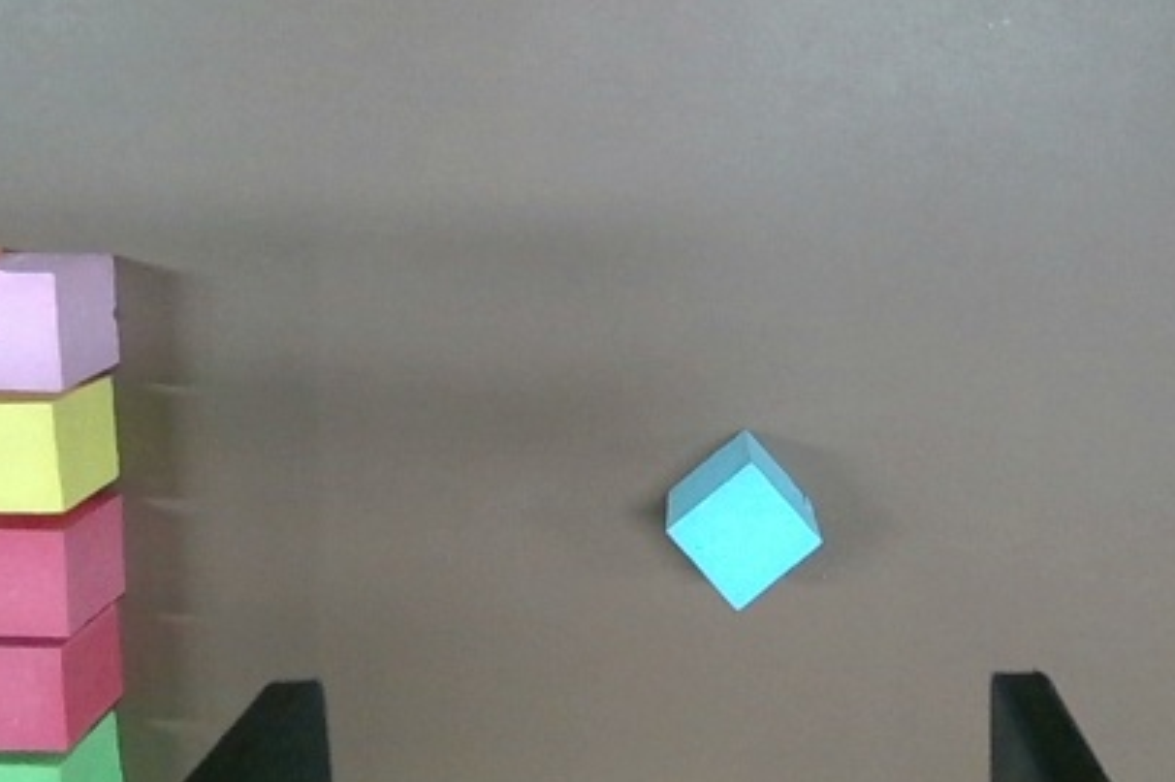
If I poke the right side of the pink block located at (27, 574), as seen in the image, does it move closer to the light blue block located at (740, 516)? no
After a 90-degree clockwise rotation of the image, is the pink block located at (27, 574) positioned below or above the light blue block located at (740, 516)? above
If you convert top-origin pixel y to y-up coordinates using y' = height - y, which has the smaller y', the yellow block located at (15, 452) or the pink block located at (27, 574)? the pink block
